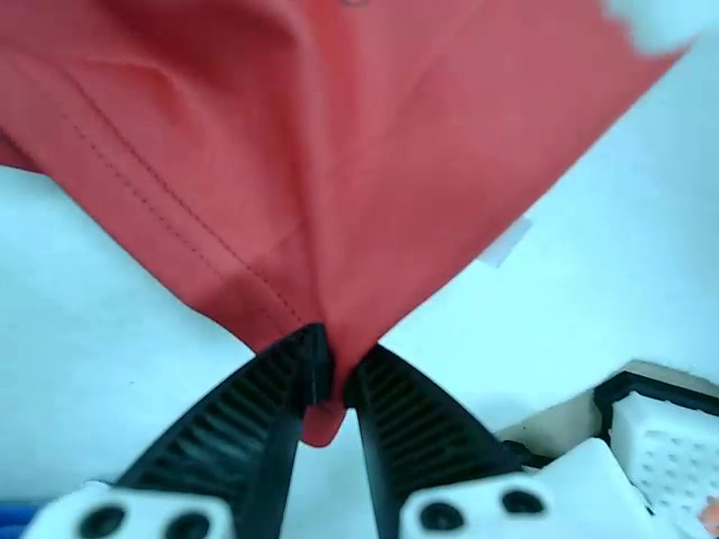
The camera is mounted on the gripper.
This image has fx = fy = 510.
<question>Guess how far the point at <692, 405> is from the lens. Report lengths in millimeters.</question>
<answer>198 mm</answer>
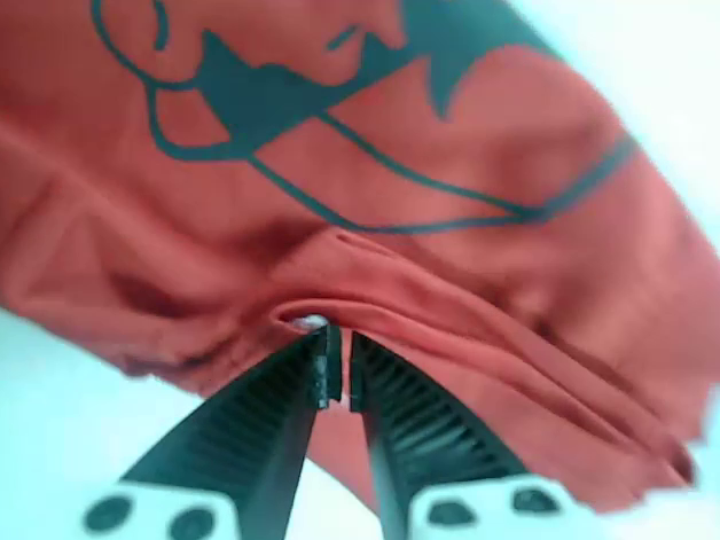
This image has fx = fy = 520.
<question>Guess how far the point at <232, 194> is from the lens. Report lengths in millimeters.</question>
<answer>134 mm</answer>
